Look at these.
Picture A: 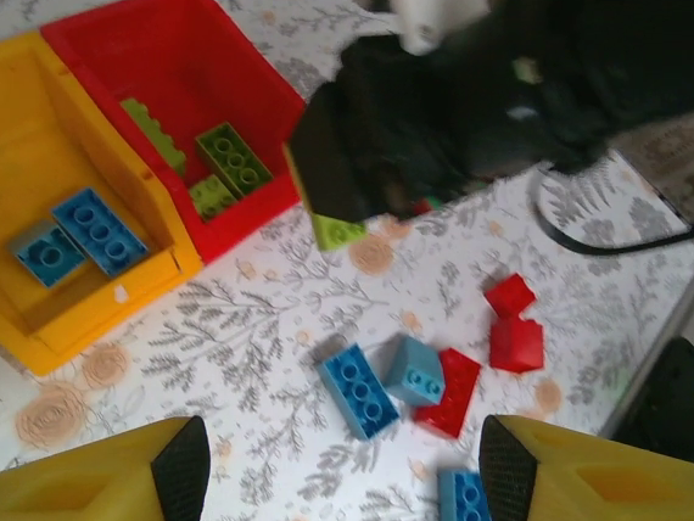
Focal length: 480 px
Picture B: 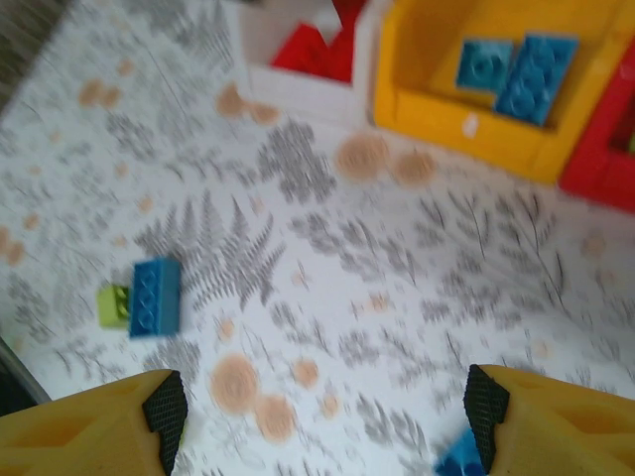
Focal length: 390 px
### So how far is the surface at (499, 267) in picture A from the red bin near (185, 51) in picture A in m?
0.335 metres

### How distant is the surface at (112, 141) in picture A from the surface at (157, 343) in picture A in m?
0.139 metres

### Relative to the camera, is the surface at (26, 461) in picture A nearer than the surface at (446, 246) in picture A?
Yes

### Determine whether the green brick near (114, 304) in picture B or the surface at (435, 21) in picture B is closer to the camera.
The surface at (435, 21) in picture B

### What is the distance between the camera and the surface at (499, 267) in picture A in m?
0.450 metres

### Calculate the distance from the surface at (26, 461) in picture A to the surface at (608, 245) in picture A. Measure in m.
0.544 metres

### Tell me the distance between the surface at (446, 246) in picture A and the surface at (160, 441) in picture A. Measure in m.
0.383 metres

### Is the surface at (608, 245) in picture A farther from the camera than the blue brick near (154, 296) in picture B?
Yes

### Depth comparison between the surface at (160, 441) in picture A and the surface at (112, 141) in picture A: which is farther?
The surface at (112, 141) in picture A

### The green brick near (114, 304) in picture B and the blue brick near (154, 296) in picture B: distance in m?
0.033 metres

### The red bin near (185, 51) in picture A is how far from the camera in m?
0.385 metres

